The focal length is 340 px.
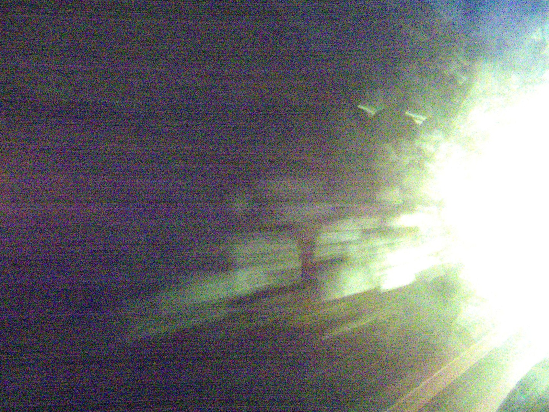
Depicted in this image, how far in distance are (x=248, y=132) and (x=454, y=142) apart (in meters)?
6.90

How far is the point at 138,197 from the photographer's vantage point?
3037 mm

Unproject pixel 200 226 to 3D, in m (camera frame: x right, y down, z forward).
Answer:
(-0.75, 0.19, 3.41)

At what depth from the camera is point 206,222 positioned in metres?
3.52

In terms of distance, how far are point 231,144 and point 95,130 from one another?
4.59 ft

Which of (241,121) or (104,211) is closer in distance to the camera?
(104,211)

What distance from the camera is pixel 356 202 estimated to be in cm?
535

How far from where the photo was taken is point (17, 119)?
2516 millimetres

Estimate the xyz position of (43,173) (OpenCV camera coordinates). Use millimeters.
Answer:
(-1766, -238, 2553)

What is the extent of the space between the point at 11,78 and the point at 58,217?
3.64 feet

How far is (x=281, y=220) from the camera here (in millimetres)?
4076

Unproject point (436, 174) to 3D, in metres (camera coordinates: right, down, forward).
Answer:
(3.47, -0.65, 7.40)

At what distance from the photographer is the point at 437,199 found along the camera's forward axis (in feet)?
23.2

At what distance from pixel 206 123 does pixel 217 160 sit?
0.42 meters

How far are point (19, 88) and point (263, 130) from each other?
2461mm

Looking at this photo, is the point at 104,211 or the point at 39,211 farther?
the point at 104,211

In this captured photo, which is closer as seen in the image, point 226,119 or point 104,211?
point 104,211

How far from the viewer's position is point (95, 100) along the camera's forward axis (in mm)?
3019

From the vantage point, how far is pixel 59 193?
2.62 metres

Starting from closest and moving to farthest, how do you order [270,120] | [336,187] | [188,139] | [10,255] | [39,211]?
[39,211] < [10,255] < [188,139] < [270,120] < [336,187]

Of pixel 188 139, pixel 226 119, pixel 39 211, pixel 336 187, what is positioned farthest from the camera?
pixel 336 187

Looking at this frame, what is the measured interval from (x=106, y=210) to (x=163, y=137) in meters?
0.89

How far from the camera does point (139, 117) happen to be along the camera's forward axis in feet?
10.2
